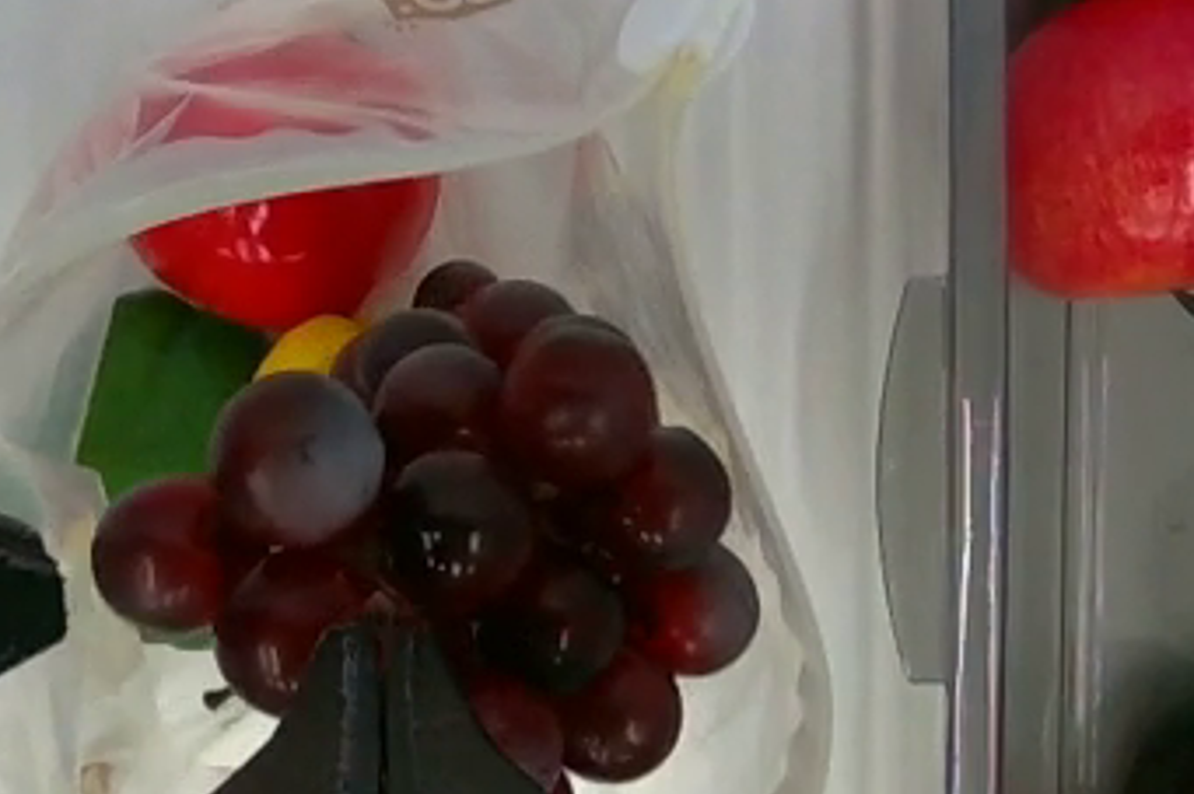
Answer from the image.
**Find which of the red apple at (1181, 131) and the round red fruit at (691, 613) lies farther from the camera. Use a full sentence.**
For the red apple at (1181, 131) versus the round red fruit at (691, 613), the deeper object is the red apple.

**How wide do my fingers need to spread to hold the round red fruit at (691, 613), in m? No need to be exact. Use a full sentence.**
The estimated width of the round red fruit at (691, 613) is 0.02m.

